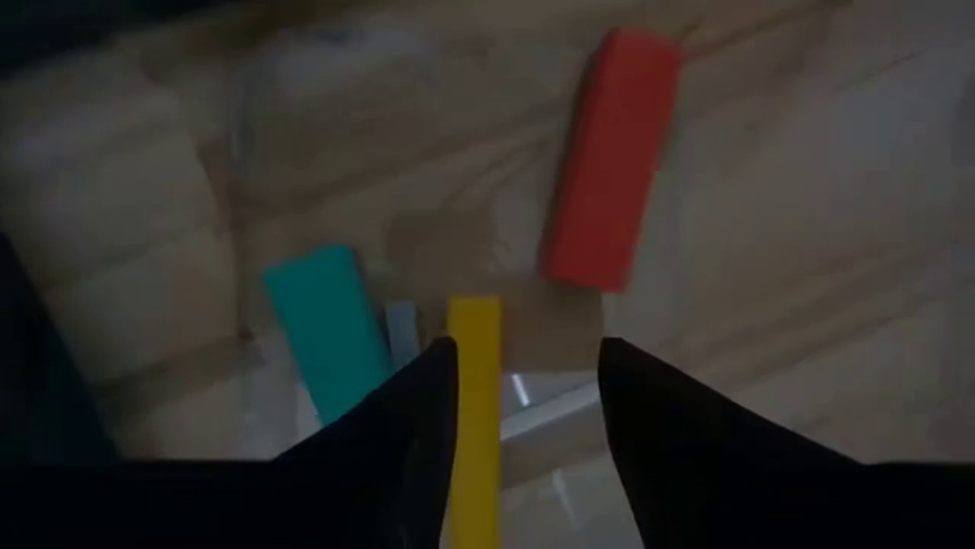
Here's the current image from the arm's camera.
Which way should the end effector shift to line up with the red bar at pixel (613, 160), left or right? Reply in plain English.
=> To line up with the red bar at pixel (613, 160), the gripper must shift right.
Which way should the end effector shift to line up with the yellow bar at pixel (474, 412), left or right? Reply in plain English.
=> To line up with the yellow bar at pixel (474, 412), the gripper must shift left.
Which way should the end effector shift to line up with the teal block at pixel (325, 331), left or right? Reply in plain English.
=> To line up with the teal block at pixel (325, 331), the gripper must shift left.
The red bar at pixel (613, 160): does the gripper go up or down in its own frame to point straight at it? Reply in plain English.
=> In the tool frame, pointing straight at the red bar at pixel (613, 160) requires the gripper to move up.
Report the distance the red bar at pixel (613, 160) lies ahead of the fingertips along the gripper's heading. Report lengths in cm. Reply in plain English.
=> Along the gripper's pointing direction, the red bar at pixel (613, 160) lies ahead of the fingertips by 5.7 centimetres.
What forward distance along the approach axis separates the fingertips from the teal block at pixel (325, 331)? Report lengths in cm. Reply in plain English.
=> The axial distance from the jaws to the teal block at pixel (325, 331) is 3.5 centimetres.
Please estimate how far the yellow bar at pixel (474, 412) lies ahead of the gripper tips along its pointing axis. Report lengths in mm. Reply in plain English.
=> Along the tool axis, the yellow bar at pixel (474, 412) sits beyond the tool tip by 17 millimetres.
